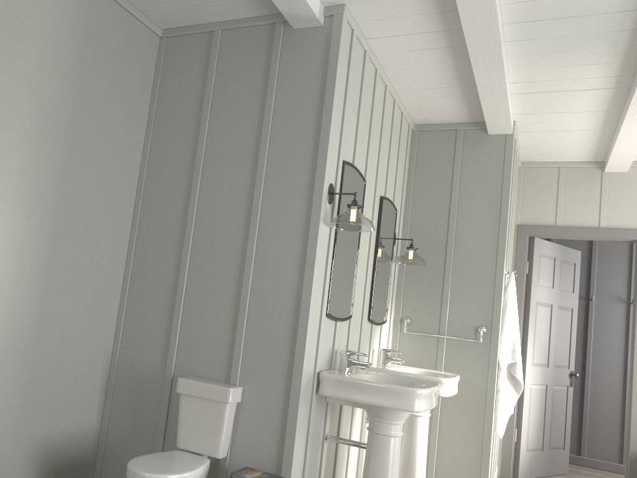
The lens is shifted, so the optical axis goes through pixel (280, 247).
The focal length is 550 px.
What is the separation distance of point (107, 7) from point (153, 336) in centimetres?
180

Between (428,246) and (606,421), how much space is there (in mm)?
3058

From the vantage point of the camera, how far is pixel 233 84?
307 cm

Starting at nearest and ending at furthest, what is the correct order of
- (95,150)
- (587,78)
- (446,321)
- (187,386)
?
1. (187,386)
2. (95,150)
3. (587,78)
4. (446,321)

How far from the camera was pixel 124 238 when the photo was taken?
318cm

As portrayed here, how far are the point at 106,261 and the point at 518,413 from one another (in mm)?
3734

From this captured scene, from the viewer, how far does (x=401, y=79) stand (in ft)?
11.9

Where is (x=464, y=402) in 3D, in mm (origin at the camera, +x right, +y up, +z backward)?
(1325, -1112, -3954)

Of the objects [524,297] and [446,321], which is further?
[524,297]

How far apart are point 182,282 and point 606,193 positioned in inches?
148

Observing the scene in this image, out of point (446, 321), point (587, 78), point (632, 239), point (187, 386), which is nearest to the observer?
point (187, 386)

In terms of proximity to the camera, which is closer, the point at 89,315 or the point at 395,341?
the point at 89,315

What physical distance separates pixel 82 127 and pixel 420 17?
1852 millimetres

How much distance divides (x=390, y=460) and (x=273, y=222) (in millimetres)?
1333

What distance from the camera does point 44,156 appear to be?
2.64 m

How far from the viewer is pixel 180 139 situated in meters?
3.17

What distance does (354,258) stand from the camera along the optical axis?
10.6ft

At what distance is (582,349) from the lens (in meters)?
5.72

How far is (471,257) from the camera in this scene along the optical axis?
4.09 m

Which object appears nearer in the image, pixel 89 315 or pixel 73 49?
pixel 73 49

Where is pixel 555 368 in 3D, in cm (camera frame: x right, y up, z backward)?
(252, -111, -503)

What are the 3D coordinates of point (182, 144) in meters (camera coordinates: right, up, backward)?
(-0.56, 0.59, -3.16)

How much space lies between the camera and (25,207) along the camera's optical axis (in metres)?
2.56
